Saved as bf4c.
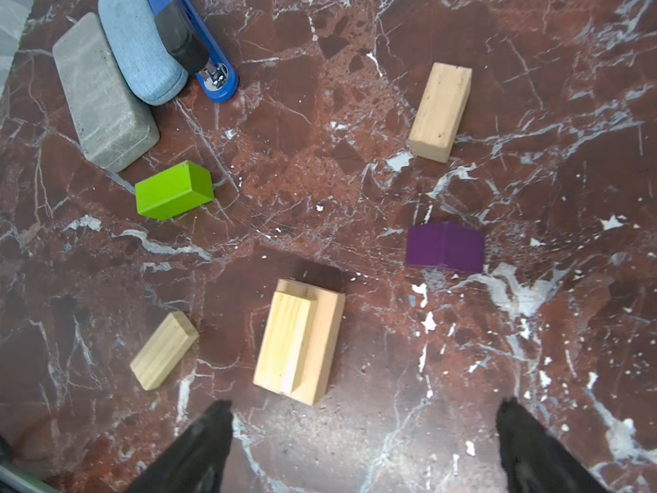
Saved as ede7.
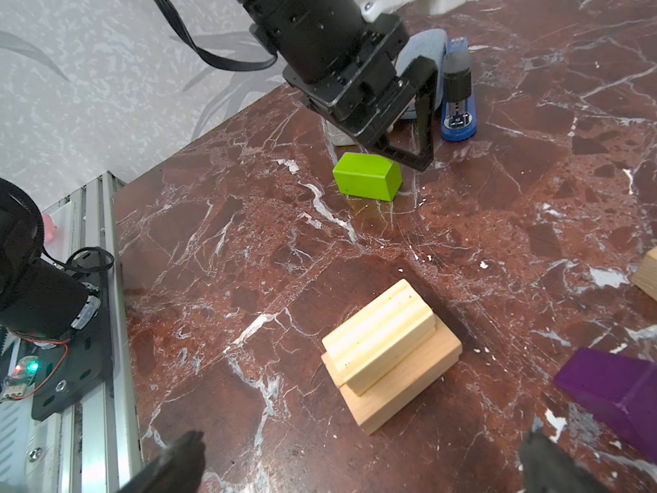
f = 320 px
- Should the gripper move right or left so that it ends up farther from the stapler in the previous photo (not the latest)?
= right
